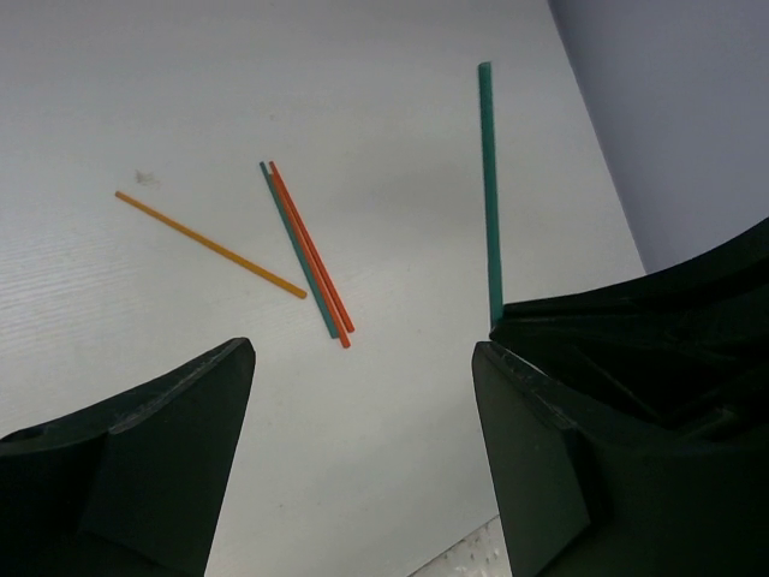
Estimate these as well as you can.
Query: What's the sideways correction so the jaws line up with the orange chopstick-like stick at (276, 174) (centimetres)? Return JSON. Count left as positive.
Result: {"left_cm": 9.8}
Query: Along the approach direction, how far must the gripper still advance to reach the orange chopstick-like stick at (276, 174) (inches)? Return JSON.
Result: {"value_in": 12.0}
